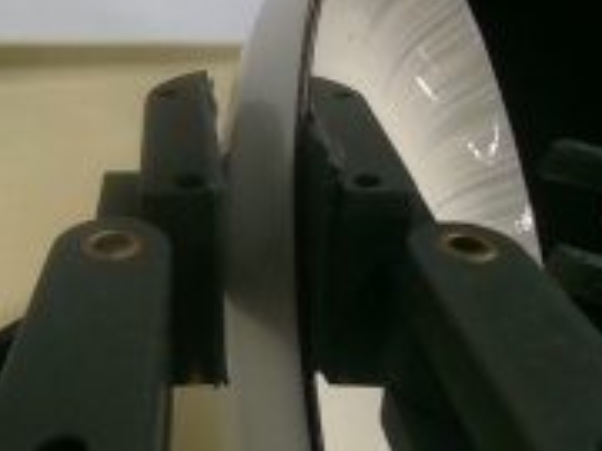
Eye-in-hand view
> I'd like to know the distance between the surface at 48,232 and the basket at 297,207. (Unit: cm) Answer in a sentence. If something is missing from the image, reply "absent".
absent
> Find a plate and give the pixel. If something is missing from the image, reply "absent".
403,71
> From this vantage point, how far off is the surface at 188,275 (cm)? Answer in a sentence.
The surface at 188,275 has a depth from the camera of 8.7cm.
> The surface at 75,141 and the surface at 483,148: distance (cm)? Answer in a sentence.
The distance from the surface at 75,141 to the surface at 483,148 is 13.3cm.
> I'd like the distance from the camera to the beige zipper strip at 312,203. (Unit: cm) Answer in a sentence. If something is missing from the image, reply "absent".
absent
